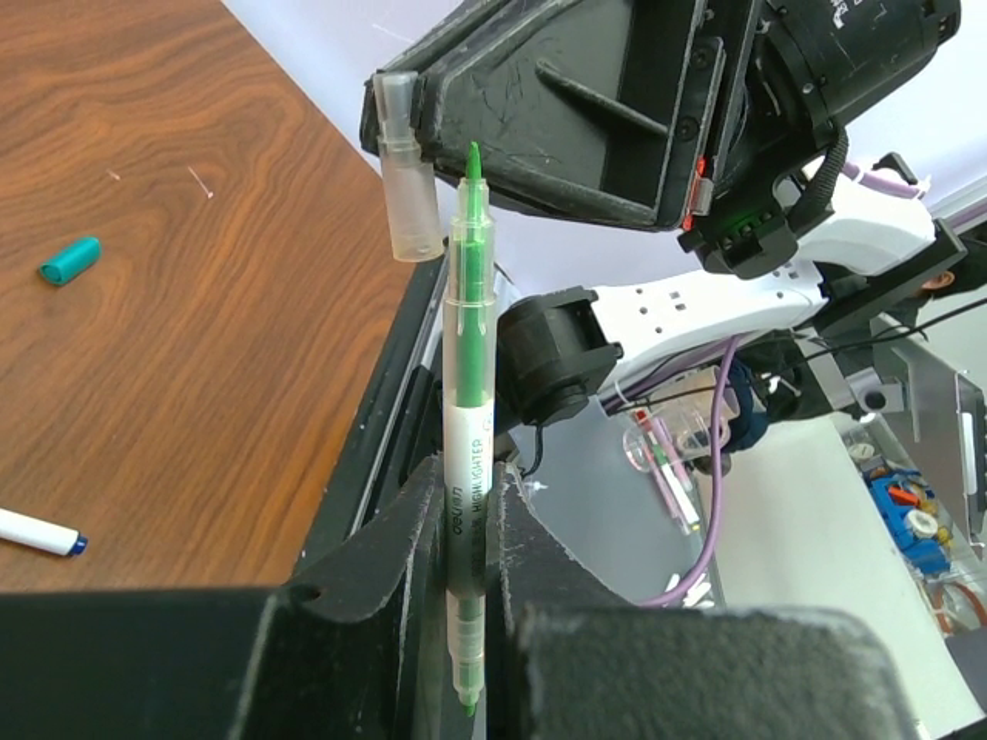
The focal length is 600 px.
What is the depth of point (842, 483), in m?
2.411
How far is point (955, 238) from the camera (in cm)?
42.1
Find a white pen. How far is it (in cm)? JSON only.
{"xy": [25, 531], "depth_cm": 23.0}
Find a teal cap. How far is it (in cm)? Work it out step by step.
Position in the image: (59, 270)
Endpoints: (45, 280), (99, 244)
Apparent size = sqrt((99 - 45)^2 + (280 - 244)^2) = 65 px
Real size ≈ 3.2 cm
Distance from the camera = focal length * real size / apparent size = 600 * 3.2 / 65 = 29.5 cm
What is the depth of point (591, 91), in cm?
13.2
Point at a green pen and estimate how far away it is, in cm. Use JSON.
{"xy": [471, 301], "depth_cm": 10.7}
